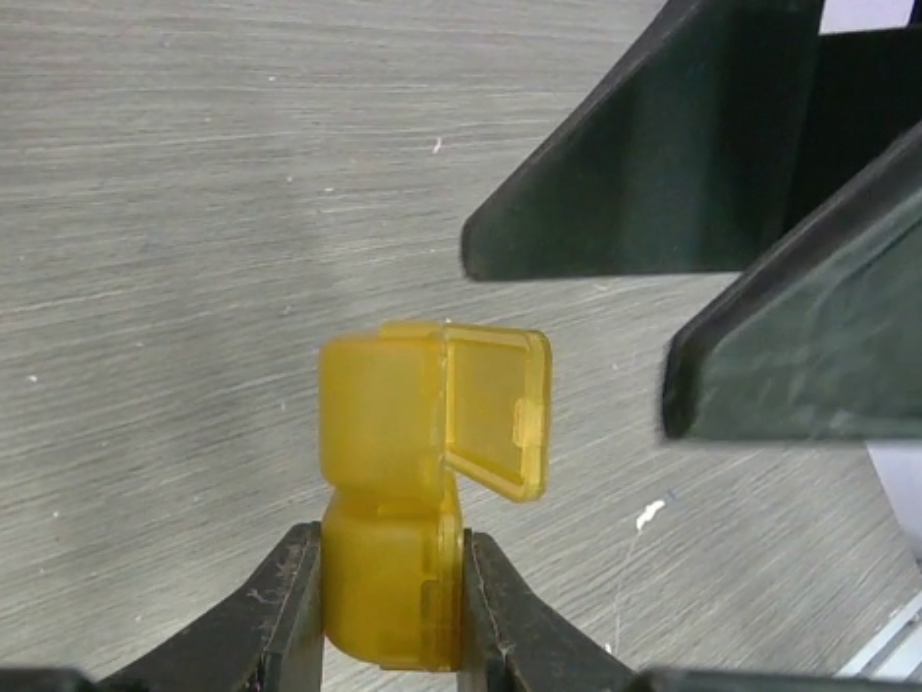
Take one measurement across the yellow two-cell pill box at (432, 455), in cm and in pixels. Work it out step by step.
Actual size ≈ 5.6 cm
Endpoints: (426, 671), (437, 326)
Size in the image = sqrt((437 - 426)^2 + (671 - 326)^2) = 345 px
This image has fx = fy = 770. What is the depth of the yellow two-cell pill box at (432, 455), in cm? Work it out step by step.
Depth = focal length * actual size / size in the image = 770 * 5.6 / 345 = 12.5 cm
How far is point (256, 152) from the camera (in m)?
0.37
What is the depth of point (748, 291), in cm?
8.3
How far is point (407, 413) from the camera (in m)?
0.12
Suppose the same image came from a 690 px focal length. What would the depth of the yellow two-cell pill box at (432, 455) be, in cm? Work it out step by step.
Depth = focal length * actual size / size in the image = 690 * 5.6 / 345 = 11.2 cm
